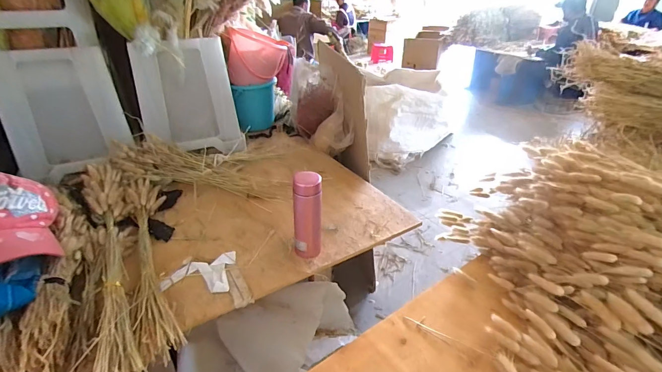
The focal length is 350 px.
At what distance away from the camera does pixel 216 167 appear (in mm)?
998

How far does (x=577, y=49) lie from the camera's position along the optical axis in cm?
100.7

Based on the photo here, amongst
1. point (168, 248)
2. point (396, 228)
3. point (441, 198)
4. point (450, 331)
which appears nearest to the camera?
point (450, 331)

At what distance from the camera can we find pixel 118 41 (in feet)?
3.266

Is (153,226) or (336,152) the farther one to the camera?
(336,152)

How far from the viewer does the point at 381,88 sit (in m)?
2.211

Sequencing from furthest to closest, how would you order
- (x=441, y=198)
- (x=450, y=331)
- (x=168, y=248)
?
(x=441, y=198) > (x=168, y=248) > (x=450, y=331)

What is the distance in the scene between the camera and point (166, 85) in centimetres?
100.9

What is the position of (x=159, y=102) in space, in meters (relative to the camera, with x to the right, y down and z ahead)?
(-0.494, -0.239, 1.005)

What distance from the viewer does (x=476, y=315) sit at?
2.084 feet

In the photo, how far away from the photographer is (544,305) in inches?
23.12

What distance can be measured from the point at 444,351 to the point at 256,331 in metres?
0.644

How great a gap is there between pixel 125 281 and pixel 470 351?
2.028 feet

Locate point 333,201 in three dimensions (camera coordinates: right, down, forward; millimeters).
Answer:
(7, 42, 948)

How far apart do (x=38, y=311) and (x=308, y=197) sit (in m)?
0.468

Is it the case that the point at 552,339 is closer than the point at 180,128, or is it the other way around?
the point at 552,339

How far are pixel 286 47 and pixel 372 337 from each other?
1.073 meters

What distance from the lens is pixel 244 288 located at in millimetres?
692

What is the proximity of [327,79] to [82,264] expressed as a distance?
93.5 centimetres

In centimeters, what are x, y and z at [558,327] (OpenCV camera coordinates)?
(35.8, 22.3, 55.2)

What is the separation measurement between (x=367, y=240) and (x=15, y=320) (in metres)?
0.642

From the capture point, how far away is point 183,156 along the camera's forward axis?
101.2 centimetres

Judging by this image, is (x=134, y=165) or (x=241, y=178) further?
(x=241, y=178)
